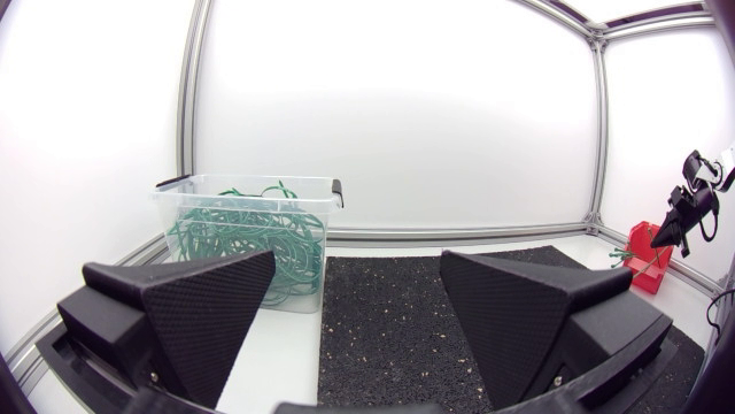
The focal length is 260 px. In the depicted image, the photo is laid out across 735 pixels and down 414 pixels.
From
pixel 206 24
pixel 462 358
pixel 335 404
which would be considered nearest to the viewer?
pixel 335 404

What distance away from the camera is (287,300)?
1.113 feet

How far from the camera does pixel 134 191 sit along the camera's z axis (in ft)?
1.24

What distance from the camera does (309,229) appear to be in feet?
1.02

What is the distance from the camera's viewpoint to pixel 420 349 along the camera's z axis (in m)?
0.27

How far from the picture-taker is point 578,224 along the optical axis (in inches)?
26.69

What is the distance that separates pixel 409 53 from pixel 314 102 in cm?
26.6

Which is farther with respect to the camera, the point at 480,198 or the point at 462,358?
the point at 480,198

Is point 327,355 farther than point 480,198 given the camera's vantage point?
No

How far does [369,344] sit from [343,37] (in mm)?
623

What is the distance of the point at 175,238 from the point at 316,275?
21.5cm

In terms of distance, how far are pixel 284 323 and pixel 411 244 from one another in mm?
386

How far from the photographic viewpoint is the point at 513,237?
2.126 ft

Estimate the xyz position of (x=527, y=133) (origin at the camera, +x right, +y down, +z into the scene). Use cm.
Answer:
(50.4, -15.8, 63.8)

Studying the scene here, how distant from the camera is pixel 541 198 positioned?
2.236ft

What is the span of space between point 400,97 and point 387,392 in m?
0.58

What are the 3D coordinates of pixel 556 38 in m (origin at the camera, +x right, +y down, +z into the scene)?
(0.682, -0.509, 0.582)

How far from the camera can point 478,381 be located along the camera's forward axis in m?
0.20

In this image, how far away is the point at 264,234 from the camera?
30.8 centimetres

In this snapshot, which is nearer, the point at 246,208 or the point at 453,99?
the point at 246,208

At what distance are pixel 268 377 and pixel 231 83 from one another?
2.027ft

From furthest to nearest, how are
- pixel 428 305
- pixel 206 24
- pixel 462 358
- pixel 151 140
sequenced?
pixel 206 24 > pixel 151 140 > pixel 428 305 > pixel 462 358

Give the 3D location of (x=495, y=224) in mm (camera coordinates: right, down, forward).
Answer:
(407, 109, 683)
